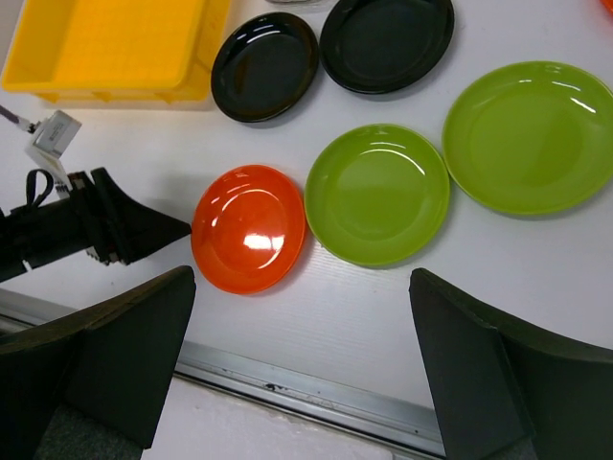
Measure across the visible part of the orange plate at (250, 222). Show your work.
Actual span ≈ 15.1 cm
Endpoints: (248, 166), (248, 293)
Apparent span = 293 − 166 = 127 px
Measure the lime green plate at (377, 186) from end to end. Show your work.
Actual span ≈ 15.0 cm
Endpoints: (325, 247), (429, 143)
Apparent span = √((429 − 325)² + (247 − 143)²) = 147 px
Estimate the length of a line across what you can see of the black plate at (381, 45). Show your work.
Actual span ≈ 14.4 cm
Endpoints: (321, 46), (447, 46)
Apparent span = 447 − 321 = 126 px
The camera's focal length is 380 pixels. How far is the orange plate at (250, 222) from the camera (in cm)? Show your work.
Depth = focal length × actual span ÷ apparent span = 380 × 15.1 ÷ 127 = 45.2 cm
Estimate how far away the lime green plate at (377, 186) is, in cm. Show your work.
Depth = focal length × actual span ÷ apparent span = 380 × 15.0 ÷ 147 = 38.8 cm
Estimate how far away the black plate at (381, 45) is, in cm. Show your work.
Depth = focal length × actual span ÷ apparent span = 380 × 14.4 ÷ 126 = 43.4 cm
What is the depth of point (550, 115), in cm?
35.5
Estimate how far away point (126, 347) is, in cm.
9.7
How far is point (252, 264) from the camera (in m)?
0.434
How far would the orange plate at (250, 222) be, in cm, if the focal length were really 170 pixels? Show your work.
Depth = focal length × actual span ÷ apparent span = 170 × 15.1 ÷ 127 = 20.2 cm
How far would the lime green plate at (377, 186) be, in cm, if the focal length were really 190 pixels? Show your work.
Depth = focal length × actual span ÷ apparent span = 190 × 15.0 ÷ 147 = 19.4 cm
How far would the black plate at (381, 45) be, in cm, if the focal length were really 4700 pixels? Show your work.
Depth = focal length × actual span ÷ apparent span = 4700 × 14.4 ÷ 126 = 537.1 cm
